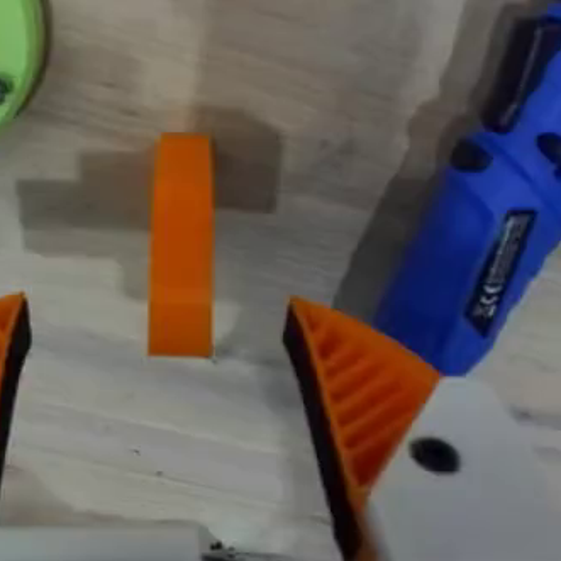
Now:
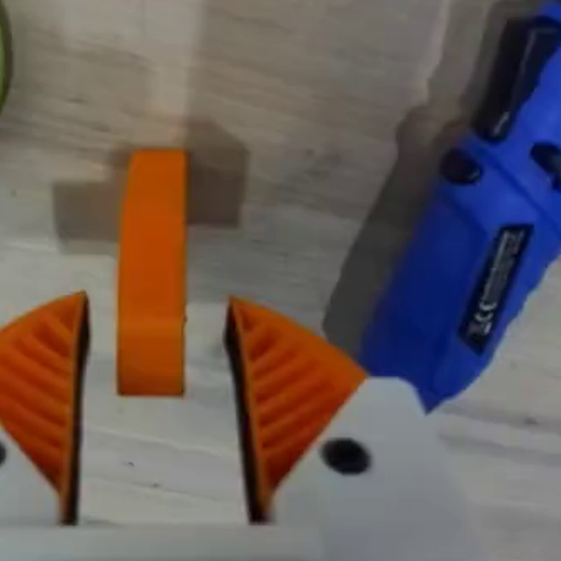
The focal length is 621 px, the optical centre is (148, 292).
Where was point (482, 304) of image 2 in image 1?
[487, 286]
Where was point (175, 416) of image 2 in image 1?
[186, 403]
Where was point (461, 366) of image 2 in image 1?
[467, 348]
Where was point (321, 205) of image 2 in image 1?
[334, 195]
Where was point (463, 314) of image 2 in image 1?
[470, 295]
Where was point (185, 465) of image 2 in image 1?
[190, 453]
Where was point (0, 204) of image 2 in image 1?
[28, 184]
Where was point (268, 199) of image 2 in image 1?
[285, 187]
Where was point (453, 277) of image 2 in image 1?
[460, 260]
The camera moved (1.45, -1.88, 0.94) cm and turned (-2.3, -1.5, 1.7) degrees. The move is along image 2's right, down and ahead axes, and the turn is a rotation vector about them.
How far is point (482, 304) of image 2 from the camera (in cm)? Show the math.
Same point in image 1: (487, 286)
Lens distortion: small
Without the rotation = (487, 286) rotated by (2.3, 1.5, -1.7) degrees = (508, 250)
Shift in y = 250 - 304 = -54 px
Pixels from centre = 250 - 292 = -42 px
Depth = (focal length * move down - pixels from centre * move ahead) / shift = (621 * (-1.88) - (-42) * 0.94) / (-54) = (-1167.48 - (-39.48)) / (-54) = -1128 / (-54) = 20.9 cm
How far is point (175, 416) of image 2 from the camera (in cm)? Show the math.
Same point in image 1: (186, 403)
Lens distortion: small
Without the rotation = (186, 403) rotated by (2.3, 1.5, -1.7) degrees = (205, 376)
Shift in y = 376 - 416 = -40 px
Pixels from centre = 376 - 292 = 84 px
Depth = (focal length * move down - pixels from centre * move ahead) / shift = (621 * (-1.88) - 84 * 0.94) / (-40) = (-1167.48 - 78.96) / (-40) = -1246.44 / (-40) = 31.2 cm
